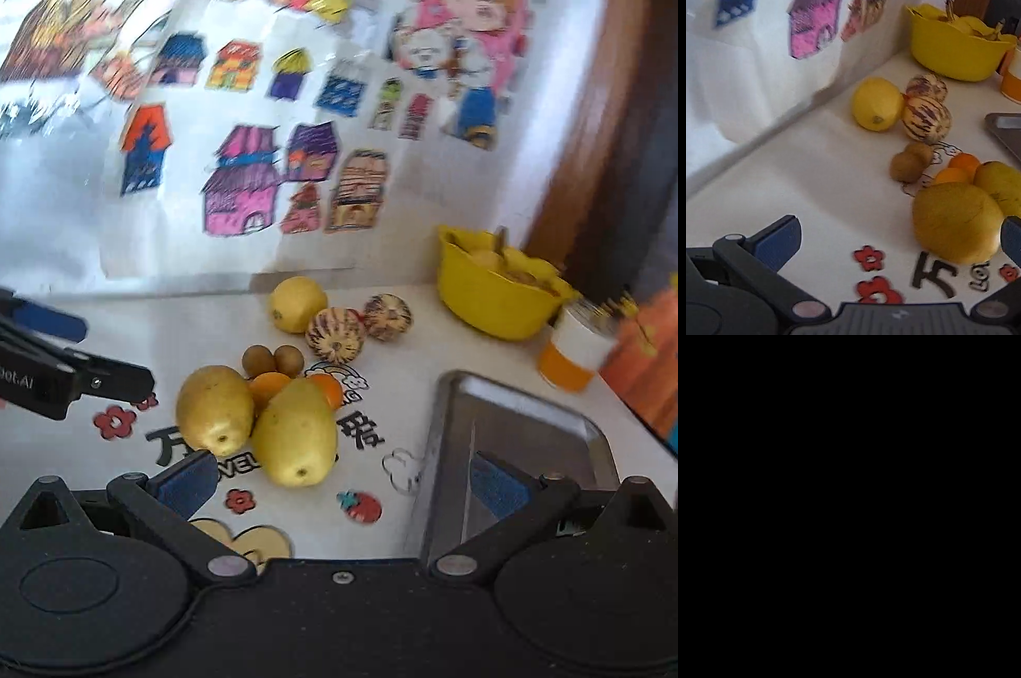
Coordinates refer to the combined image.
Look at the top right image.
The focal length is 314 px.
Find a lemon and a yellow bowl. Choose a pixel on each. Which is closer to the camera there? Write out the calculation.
Lemon: at (877, 109), depth ≈ 31.0 cm
Yellow bowl: at (953, 51), depth ≈ 49.2 cm
Comparison: 31.0 < 49.2
Closer to the camera: lemon
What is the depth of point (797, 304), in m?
0.061
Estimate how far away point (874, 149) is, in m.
0.304
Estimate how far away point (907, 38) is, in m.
0.620
